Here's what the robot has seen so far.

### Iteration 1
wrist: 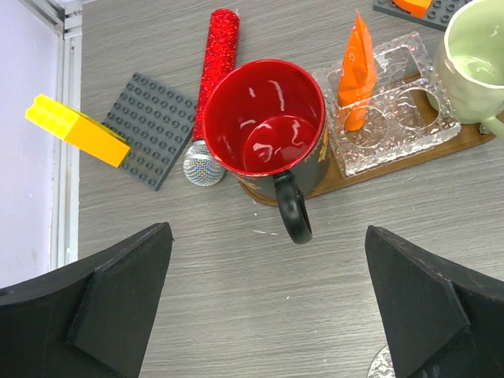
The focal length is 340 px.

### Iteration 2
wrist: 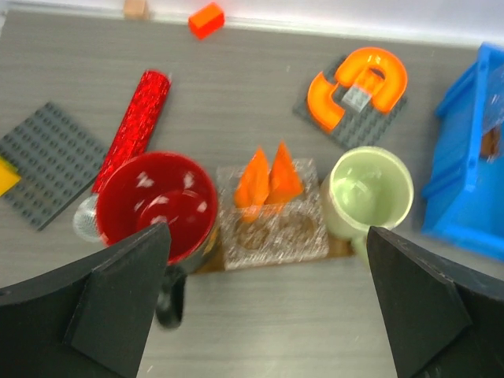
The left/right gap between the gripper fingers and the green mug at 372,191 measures 12.4 centimetres right.
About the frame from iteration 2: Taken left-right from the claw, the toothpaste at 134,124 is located 17.2 centimetres left.
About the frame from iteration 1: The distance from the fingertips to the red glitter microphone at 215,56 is 34.0 centimetres.
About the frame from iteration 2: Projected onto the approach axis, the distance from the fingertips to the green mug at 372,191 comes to 18.2 centimetres.
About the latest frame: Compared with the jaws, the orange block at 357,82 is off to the right.
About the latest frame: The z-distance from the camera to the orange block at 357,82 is 48.7 centimetres.
